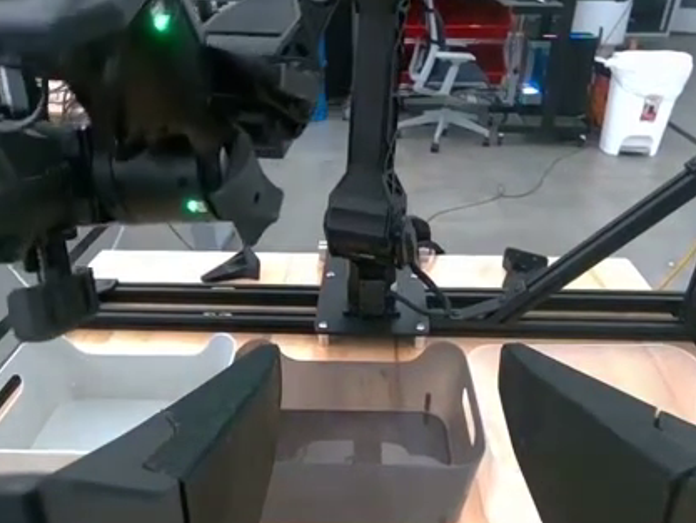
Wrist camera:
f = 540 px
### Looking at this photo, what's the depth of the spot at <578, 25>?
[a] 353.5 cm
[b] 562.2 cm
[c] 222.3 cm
a

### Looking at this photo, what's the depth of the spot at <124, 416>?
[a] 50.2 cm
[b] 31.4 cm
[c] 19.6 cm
a

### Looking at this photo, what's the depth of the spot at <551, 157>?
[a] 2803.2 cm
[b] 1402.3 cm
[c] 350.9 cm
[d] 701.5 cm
c

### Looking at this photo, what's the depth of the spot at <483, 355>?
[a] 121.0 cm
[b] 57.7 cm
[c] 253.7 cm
b

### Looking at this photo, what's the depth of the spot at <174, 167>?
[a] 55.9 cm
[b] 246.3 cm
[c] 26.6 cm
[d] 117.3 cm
c

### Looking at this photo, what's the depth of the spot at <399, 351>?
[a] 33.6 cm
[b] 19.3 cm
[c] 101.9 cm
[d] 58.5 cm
d

